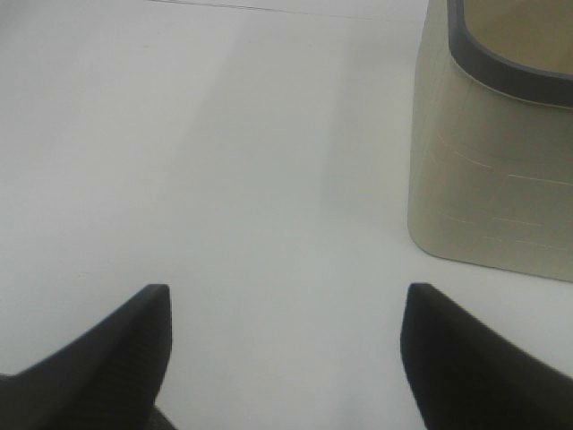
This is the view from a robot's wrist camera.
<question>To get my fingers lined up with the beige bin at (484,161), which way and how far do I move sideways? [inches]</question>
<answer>Around 5.4 inches right.</answer>
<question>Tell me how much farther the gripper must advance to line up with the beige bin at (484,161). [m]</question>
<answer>Approximately 0.191 meters.</answer>
